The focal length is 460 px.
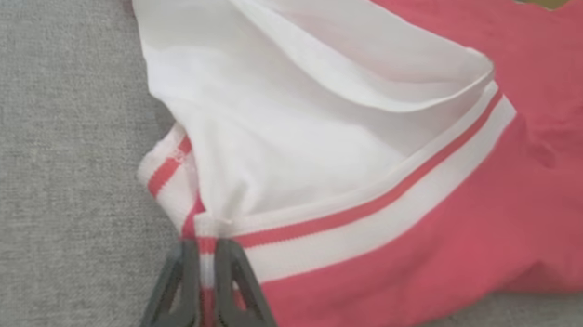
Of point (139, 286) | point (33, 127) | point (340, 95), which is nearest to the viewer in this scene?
point (139, 286)

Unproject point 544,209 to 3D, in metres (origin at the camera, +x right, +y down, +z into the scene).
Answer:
(0.095, 0.018, 0.189)

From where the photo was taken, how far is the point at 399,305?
5.24 inches

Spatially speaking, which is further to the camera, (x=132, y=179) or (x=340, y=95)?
(x=340, y=95)

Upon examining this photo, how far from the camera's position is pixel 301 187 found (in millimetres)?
130

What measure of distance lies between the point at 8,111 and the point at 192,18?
7.2 centimetres

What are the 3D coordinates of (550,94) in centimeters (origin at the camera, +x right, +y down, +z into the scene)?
(13.2, -3.5, 26.5)

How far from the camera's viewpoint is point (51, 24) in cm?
18.0

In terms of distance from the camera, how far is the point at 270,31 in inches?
6.44

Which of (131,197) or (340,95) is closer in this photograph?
(131,197)

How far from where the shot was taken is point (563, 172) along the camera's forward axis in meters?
0.213

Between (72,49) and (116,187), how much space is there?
0.238 ft

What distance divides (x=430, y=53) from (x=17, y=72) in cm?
15.3

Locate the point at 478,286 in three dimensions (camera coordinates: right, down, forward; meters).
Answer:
(0.056, 0.038, 0.146)

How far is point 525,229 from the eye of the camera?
6.89 inches

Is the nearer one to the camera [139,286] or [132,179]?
[139,286]

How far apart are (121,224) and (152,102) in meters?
0.057

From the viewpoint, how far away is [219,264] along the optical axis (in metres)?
0.090

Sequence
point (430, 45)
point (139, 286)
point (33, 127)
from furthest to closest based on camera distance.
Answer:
point (430, 45)
point (33, 127)
point (139, 286)

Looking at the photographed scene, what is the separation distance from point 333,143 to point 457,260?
5.3 cm

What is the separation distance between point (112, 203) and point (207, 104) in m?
0.042

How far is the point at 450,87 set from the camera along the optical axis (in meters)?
0.189

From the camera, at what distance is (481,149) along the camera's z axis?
185 mm
